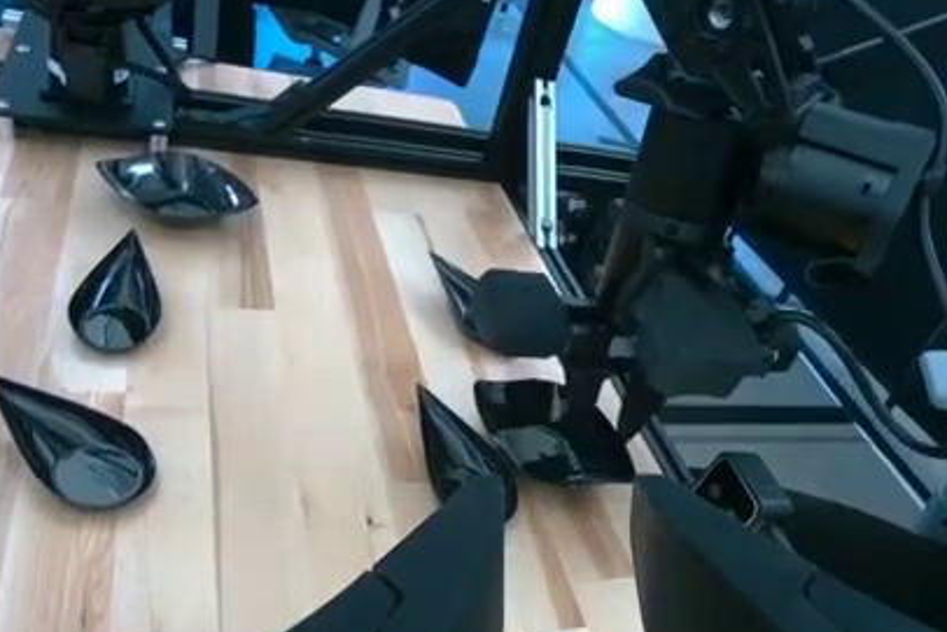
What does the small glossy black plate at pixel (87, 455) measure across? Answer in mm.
42 mm
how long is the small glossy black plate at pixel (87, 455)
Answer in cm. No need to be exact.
8 cm
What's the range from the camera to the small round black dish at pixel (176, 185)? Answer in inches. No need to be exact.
21 in
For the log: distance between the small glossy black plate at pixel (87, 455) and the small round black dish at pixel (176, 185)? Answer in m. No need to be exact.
0.25 m
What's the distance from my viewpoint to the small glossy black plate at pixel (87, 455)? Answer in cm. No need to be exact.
36 cm
